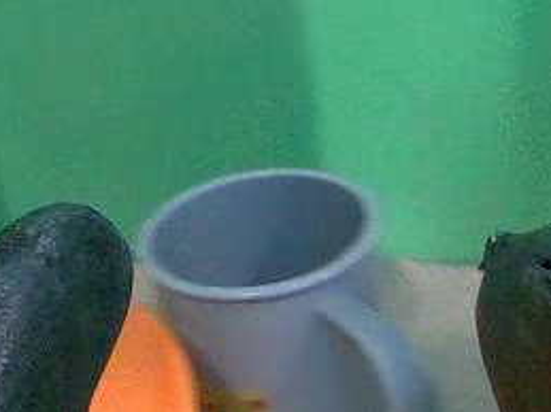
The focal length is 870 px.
1. Along the viewing direction, how far away is the grey mug at pixel 281,302? (Use none if it's out of view.)
0.257 meters
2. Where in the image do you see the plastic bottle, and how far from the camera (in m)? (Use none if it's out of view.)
none
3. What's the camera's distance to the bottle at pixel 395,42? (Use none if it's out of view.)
none
